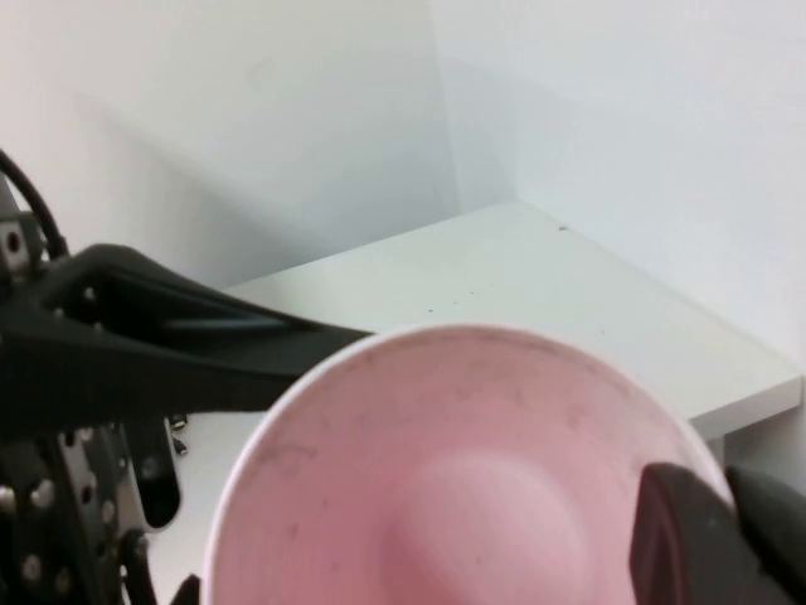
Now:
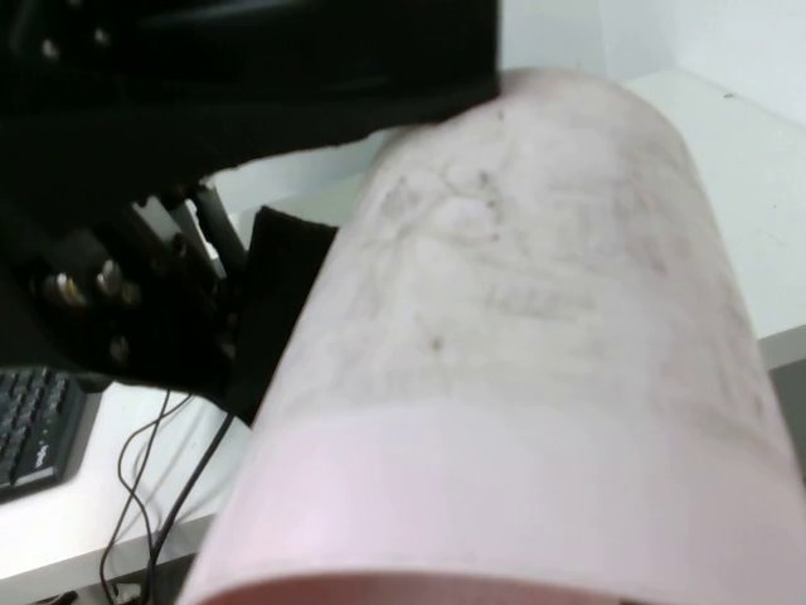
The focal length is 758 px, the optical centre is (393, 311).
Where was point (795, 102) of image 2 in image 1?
[614, 238]
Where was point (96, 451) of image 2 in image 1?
out of view
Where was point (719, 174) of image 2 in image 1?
[556, 300]
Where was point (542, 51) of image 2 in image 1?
[402, 178]
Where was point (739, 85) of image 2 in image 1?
[569, 219]
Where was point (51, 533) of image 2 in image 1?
out of view
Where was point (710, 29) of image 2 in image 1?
[544, 171]
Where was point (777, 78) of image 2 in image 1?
[599, 217]
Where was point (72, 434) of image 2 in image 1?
out of view
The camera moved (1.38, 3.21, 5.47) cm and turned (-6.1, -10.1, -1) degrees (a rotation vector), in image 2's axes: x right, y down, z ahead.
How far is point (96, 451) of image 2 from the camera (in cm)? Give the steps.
Same point in image 1: out of view, so can't triangulate
Estimated depth ≈ 54.2 cm
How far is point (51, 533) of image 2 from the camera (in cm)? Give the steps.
Same point in image 1: out of view, so can't triangulate
Estimated depth ≈ 48.9 cm
